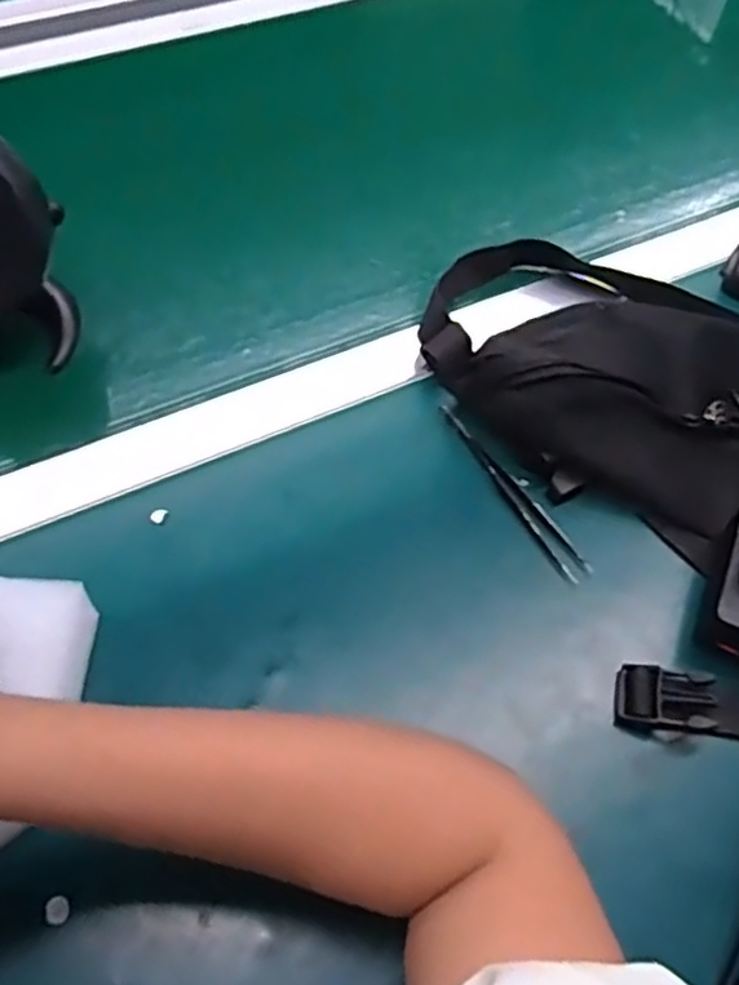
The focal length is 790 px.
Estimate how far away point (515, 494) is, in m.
0.442
